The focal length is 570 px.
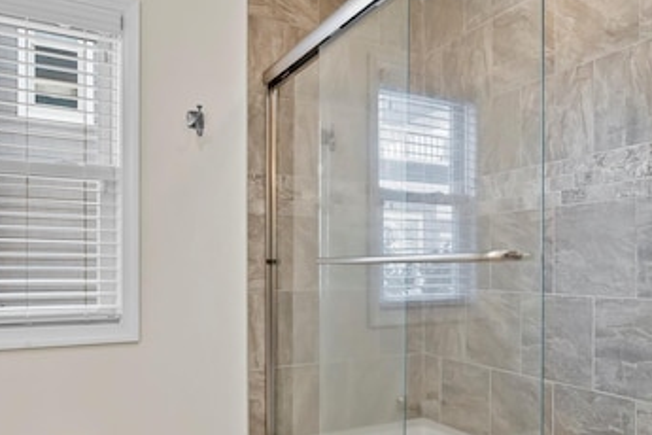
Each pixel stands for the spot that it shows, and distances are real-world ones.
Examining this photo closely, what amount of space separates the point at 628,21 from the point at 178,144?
1503mm

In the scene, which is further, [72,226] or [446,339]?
[72,226]

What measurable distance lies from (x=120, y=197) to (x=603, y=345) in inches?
65.3

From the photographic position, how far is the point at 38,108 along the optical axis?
1991 millimetres

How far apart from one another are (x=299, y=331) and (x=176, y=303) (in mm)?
456

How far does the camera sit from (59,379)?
189 centimetres

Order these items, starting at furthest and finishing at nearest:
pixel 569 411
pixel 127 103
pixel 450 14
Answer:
pixel 127 103 > pixel 569 411 > pixel 450 14

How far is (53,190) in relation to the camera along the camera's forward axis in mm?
1965

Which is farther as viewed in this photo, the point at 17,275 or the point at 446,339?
the point at 17,275

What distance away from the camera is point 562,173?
1.88 meters

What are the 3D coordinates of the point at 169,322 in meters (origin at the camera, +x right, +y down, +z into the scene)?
(-0.56, 0.38, 2.07)

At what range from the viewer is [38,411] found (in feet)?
6.08

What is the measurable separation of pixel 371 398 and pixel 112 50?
1.47m

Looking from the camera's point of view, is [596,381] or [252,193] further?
[252,193]

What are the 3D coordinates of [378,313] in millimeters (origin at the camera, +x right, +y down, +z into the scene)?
(158, 286, 1671)

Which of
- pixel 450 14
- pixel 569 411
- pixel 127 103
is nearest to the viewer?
pixel 450 14

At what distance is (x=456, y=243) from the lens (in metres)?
1.38

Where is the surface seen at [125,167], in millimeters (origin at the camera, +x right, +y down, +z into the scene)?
(-686, -163, 2043)

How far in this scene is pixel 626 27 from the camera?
5.62ft

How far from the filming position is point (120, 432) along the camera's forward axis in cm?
195

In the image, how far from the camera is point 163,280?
2.07m

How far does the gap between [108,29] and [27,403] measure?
128 centimetres

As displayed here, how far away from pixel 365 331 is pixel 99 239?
976mm
